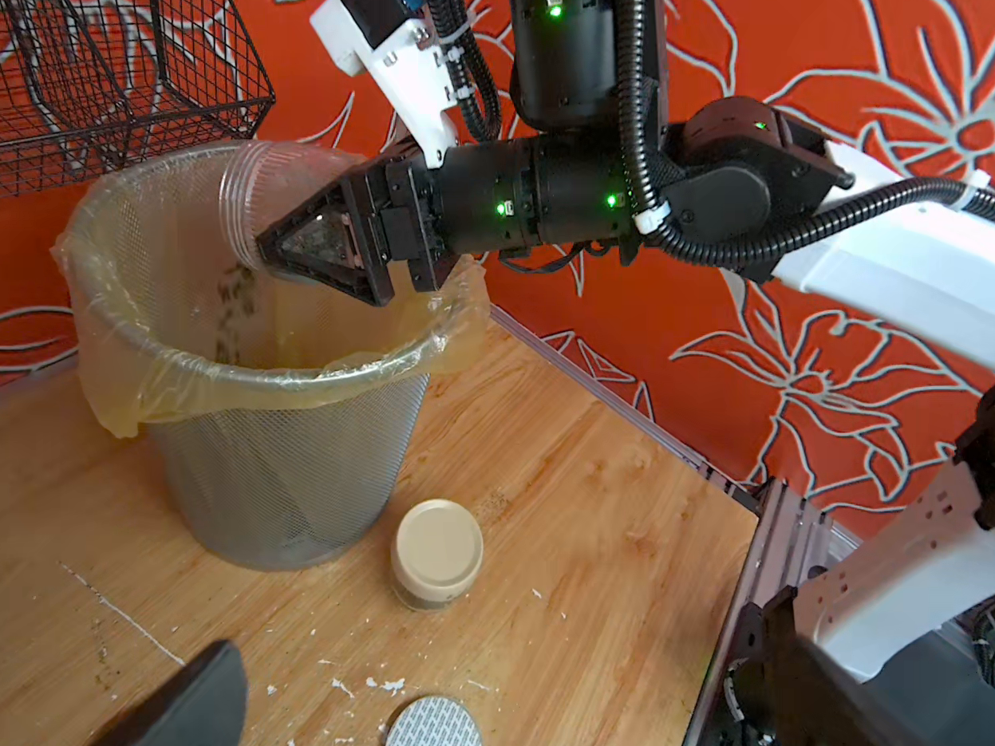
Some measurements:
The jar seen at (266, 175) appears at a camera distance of 18 in.
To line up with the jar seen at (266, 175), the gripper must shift left.
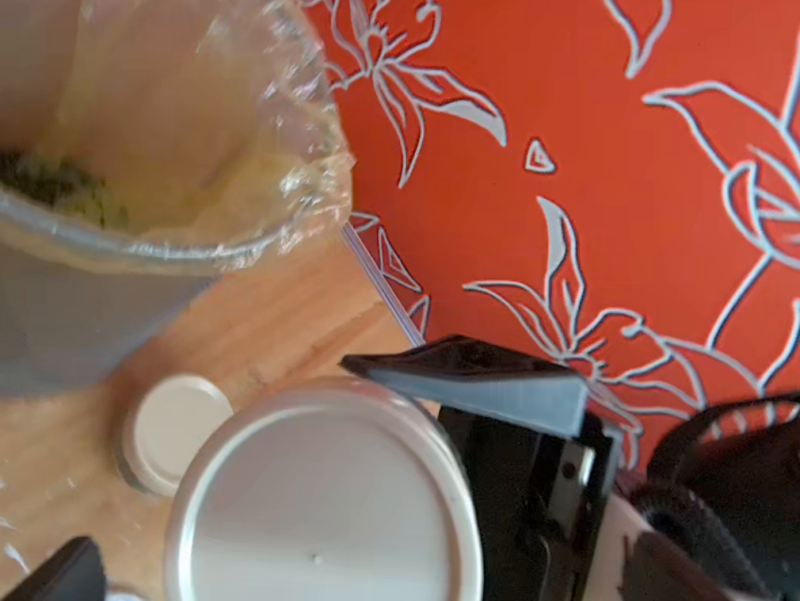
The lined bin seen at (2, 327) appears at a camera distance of 13 in.
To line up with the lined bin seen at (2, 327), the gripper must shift left.
